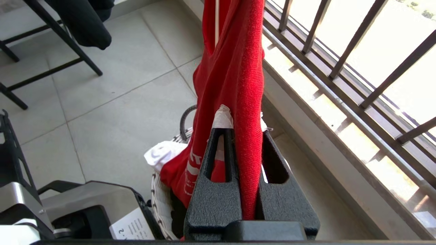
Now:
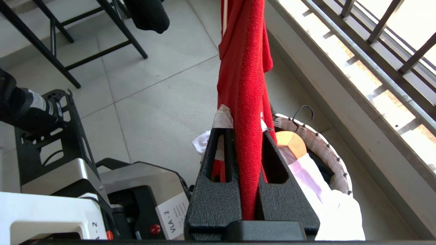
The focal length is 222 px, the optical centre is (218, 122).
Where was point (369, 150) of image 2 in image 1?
[315, 149]
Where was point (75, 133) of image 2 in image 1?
[11, 156]
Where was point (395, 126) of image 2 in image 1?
[331, 126]
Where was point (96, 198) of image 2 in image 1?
[34, 223]
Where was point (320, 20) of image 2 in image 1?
[263, 35]
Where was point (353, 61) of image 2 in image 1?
[293, 69]
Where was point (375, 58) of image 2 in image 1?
[310, 66]
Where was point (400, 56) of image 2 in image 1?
[329, 64]
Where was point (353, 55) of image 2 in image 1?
[292, 64]
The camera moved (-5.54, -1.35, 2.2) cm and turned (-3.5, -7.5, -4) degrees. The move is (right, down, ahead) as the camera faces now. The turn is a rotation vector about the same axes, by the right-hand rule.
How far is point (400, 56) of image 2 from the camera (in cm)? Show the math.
Same point in image 1: (329, 64)
Lens distortion: small
Corrected for the turn = (329, 64) rotated by (3.5, 7.5, 4) degrees = (375, 54)
Disparity in x = 375 - 400 = -25 px
Pixels from centre = 375 - 218 = 157 px
Depth = (focal length · move right - pixels from centre · move ahead) / disparity = (222 · (-5.54) - 157 · 2.2) / (-25) = (-1229.88 - 345.4) / (-25) = -1575.28 / (-25) = 63.0 cm
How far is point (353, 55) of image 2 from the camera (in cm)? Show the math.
Same point in image 1: (292, 64)
Lens distortion: small
Corrected for the turn = (292, 64) rotated by (3.5, 7.5, 4) degrees = (332, 52)
Disparity in x = 332 - 353 = -21 px
Pixels from centre = 332 - 218 = 114 px
Depth = (focal length · move right - pixels from centre · move ahead) / disparity = (222 · (-5.54) - 114 · 2.2) / (-21) = (-1229.88 - 250.8) / (-21) = -1480.68 / (-21) = 70.5 cm
